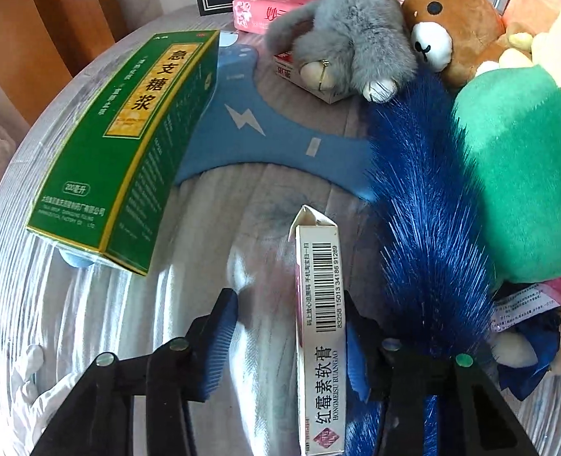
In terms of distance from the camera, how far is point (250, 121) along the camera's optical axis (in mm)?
163

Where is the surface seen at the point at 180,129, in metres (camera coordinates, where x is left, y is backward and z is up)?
(0.056, -0.129, 0.055)

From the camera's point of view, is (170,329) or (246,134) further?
(246,134)

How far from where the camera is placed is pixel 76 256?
0.392ft

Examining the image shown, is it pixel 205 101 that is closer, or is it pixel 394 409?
pixel 394 409

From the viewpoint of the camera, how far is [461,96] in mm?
103

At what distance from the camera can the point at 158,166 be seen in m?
0.112

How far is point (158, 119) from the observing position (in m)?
0.099

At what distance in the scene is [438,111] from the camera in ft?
0.391

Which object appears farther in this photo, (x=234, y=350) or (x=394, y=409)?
(x=234, y=350)

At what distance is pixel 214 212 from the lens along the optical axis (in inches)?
5.49

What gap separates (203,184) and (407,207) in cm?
11.3

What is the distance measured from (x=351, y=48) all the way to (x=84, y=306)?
0.245 metres

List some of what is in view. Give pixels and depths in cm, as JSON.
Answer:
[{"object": "grey-clothed tabletop", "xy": [96, 324], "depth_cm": 11.7}, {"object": "slim white ointment box", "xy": [321, 340], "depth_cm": 8.7}]

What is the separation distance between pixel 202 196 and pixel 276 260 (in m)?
0.058

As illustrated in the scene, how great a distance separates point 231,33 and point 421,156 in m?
0.273

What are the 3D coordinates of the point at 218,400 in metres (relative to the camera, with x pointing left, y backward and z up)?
(0.030, -0.100, -0.083)

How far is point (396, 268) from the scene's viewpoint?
4.02 inches
